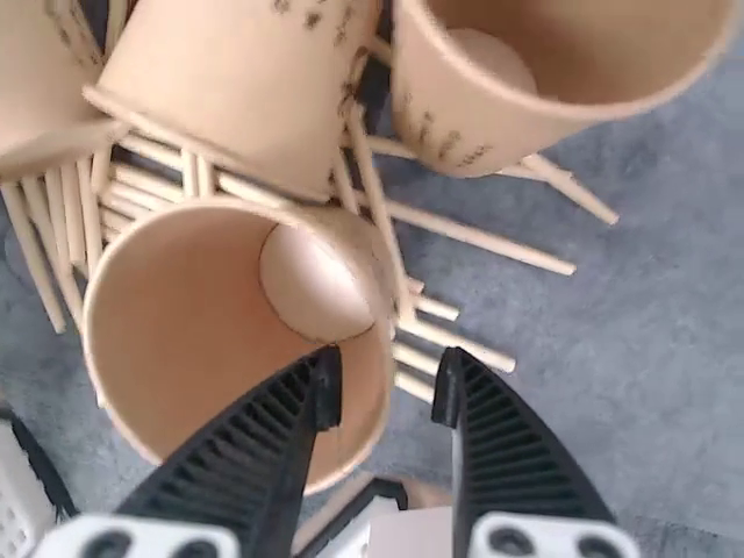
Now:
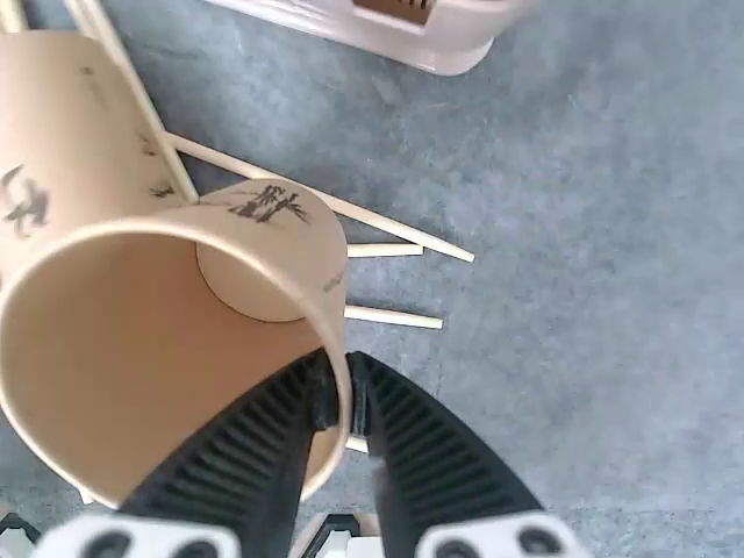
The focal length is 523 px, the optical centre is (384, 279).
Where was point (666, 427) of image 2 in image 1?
out of view
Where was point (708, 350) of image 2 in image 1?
out of view
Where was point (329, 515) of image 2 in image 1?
[375, 479]
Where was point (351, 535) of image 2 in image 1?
[398, 507]
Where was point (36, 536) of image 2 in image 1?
[24, 438]
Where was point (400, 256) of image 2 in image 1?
[536, 182]
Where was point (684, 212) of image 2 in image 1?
out of view
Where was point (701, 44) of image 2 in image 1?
out of view
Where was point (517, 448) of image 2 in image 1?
[615, 439]
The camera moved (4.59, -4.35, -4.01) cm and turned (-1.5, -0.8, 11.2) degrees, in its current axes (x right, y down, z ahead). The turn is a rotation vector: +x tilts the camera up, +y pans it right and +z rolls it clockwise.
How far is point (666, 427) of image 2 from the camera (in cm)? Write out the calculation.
Match in image 1: out of view, so can't triangulate
Estimated depth ≈ 26.1 cm
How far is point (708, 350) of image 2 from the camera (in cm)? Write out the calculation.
Match in image 1: out of view, so can't triangulate
Estimated depth ≈ 25.1 cm
